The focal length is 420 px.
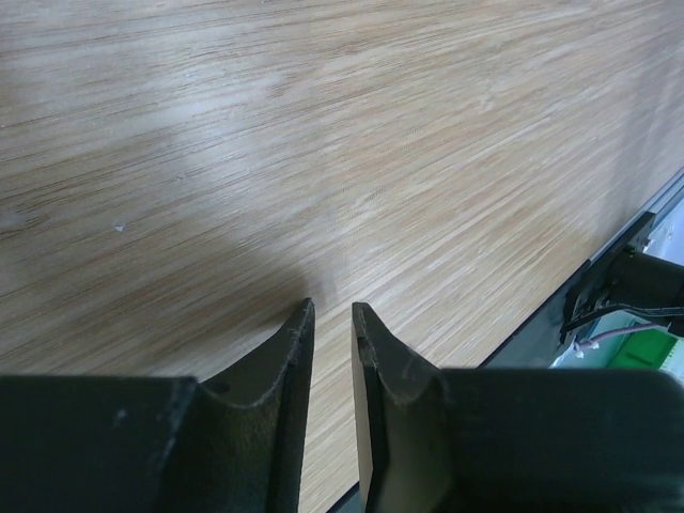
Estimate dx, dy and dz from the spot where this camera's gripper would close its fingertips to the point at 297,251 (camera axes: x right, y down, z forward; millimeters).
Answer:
(-12, -21, -11)

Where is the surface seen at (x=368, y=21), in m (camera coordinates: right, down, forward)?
(0.007, -0.070, 0.123)

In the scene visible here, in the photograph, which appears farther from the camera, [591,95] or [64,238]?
[591,95]

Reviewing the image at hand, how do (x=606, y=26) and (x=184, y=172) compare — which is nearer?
(x=184, y=172)

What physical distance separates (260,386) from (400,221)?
0.111m

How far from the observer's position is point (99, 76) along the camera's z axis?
83mm

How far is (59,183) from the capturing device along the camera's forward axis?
0.281ft

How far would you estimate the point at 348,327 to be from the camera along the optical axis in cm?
17.4

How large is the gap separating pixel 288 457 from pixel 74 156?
0.073 metres

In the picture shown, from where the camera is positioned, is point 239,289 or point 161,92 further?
point 239,289

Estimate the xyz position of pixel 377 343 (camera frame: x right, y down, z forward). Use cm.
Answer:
(0.8, 2.0, 10.0)

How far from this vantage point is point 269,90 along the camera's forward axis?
11.0cm

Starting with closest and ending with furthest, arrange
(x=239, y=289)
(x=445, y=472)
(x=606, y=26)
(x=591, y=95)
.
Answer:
(x=445, y=472) → (x=239, y=289) → (x=606, y=26) → (x=591, y=95)

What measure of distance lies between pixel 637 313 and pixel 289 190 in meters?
0.415

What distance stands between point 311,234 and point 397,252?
51mm

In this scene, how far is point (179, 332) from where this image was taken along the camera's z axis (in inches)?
4.69

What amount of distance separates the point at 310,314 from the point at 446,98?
98 mm

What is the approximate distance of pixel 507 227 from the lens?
0.242 m

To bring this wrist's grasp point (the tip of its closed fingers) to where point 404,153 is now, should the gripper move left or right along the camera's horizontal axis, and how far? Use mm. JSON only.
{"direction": "right", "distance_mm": 26}

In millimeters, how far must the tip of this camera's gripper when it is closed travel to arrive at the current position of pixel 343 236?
26

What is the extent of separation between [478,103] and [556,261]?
0.661ft

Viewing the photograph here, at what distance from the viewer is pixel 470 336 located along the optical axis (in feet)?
0.881

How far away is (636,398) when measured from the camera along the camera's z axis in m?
0.034

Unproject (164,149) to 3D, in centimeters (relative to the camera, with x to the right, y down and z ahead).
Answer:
(-4.2, -2.6, 9.7)

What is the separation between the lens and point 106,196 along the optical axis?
0.093 m

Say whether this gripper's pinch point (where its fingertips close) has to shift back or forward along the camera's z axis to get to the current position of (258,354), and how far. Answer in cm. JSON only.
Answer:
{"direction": "back", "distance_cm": 5.6}

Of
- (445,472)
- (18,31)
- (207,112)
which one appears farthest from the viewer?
(207,112)
